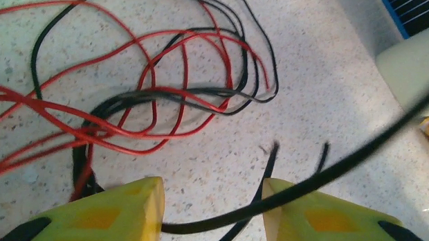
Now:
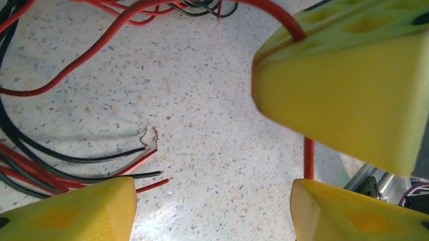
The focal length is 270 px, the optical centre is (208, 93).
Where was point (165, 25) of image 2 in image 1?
[201, 134]
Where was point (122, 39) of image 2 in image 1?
[158, 164]
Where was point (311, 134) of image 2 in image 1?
moved
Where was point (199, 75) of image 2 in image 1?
[246, 181]
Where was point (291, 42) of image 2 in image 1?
moved
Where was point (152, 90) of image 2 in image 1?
[196, 215]
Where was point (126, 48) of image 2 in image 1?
[163, 172]
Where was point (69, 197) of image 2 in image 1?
on the gripper
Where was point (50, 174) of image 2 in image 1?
out of view
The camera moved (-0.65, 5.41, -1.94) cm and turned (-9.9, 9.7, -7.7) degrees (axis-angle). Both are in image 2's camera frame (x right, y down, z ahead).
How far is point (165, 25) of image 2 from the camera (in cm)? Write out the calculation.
In image 1: (201, 134)
Lens distortion: small
Without the rotation = (201, 134) rotated by (9.9, -9.7, 7.7) degrees = (153, 83)
Shift in y = 83 - 25 = 58 px
Pixels from centre = 83 - 93 = -10 px
Depth = (focal length · move down - pixels from centre · move ahead) / shift = (270 · 5.41 - (-10) · (-1.94)) / 58 = (1460.7 - 19.4) / 58 = 1441.3 / 58 = 24.8 cm
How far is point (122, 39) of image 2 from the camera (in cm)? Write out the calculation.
In image 1: (158, 164)
Lens distortion: small
Without the rotation = (158, 164) rotated by (9.9, -9.7, 7.7) degrees = (105, 108)
Shift in y = 108 - 39 = 69 px
Pixels from centre = 108 - 93 = 15 px
Depth = (focal length · move down - pixels from centre · move ahead) / shift = (270 · 5.41 - 15 · (-1.94)) / 69 = (1460.7 - (-29.1)) / 69 = 1489.8 / 69 = 21.6 cm
